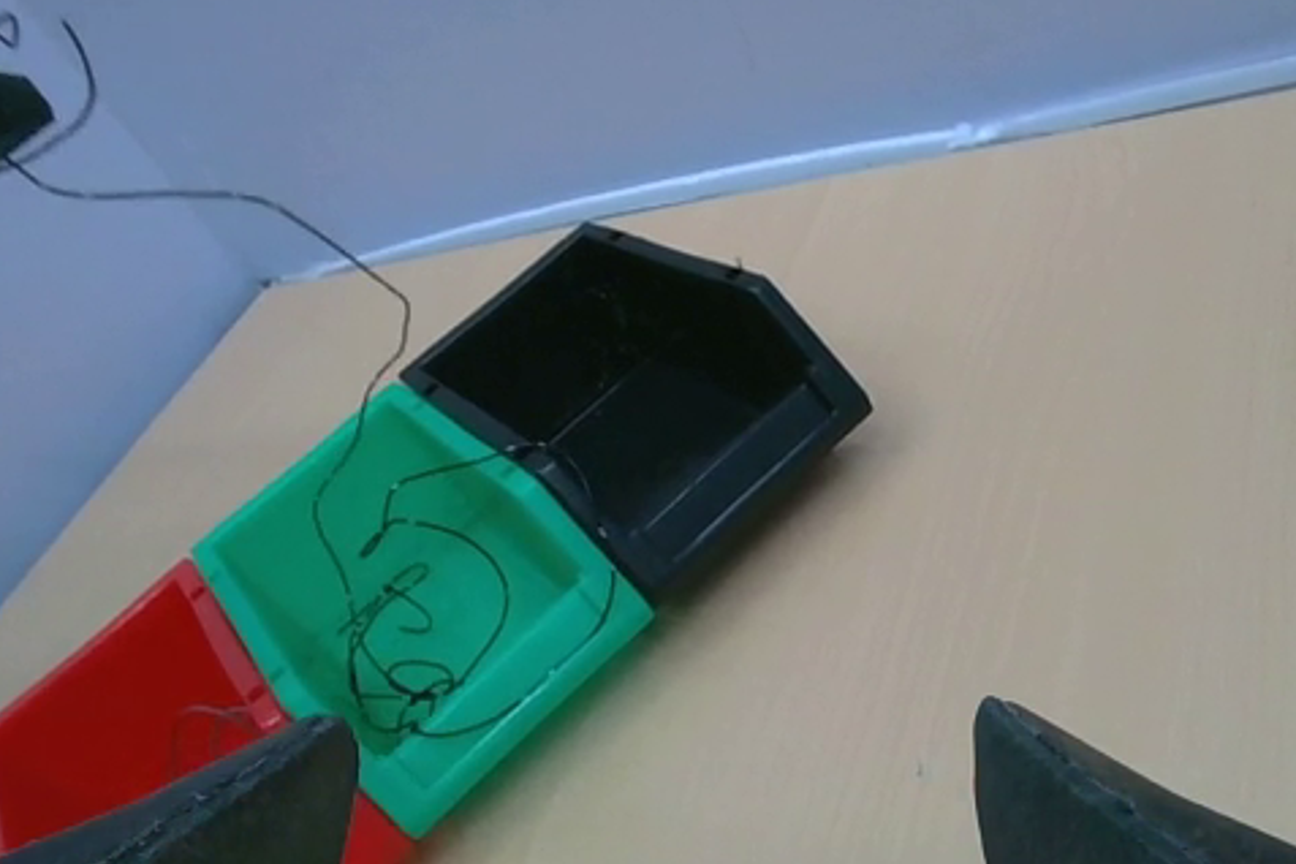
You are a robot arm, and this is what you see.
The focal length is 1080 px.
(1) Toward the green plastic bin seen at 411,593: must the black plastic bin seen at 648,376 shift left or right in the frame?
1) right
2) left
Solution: 2) left
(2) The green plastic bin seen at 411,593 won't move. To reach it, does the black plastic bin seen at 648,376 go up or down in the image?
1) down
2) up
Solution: 1) down
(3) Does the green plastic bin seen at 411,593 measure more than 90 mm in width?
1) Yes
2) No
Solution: 1) Yes
